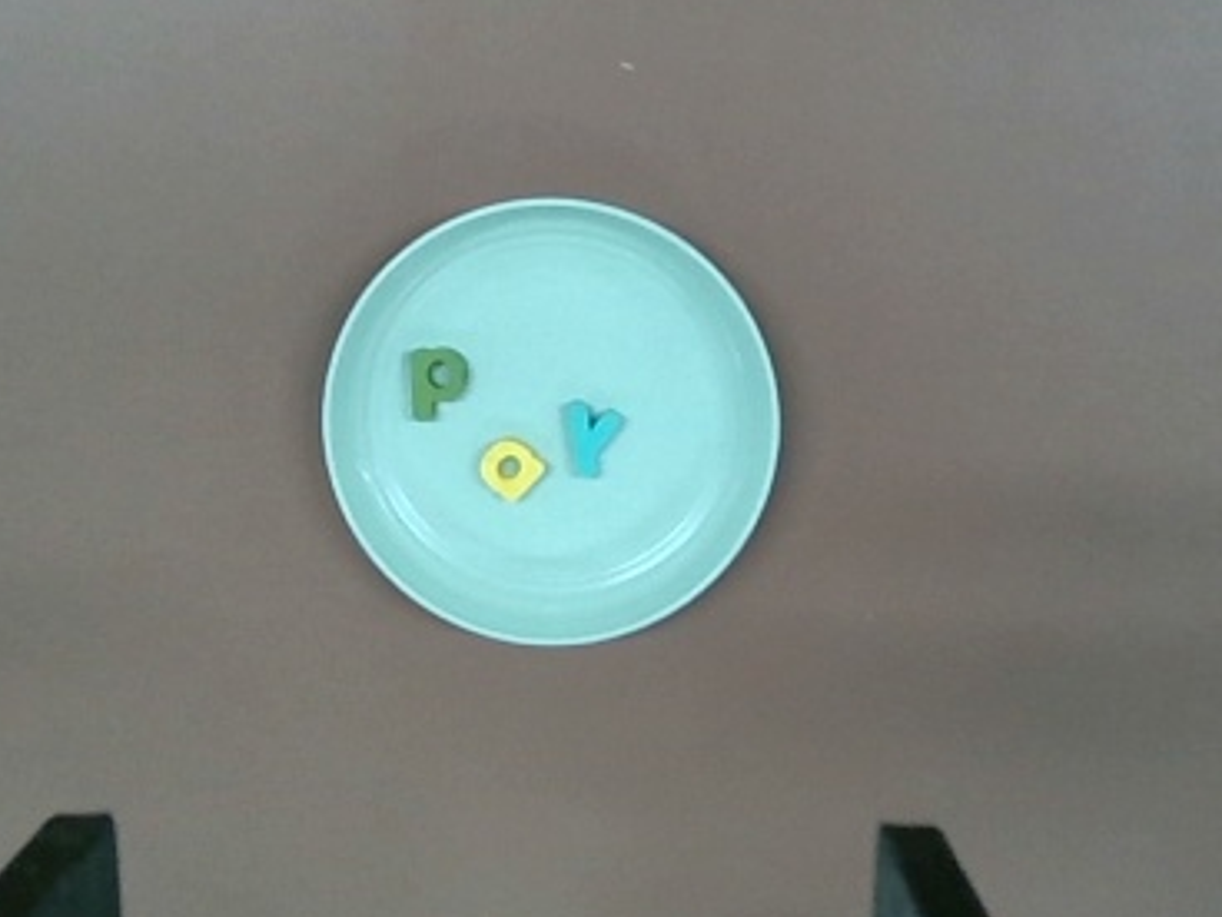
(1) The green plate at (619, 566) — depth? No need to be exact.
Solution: Close to 59 centimeters.
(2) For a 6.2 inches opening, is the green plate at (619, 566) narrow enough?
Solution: no
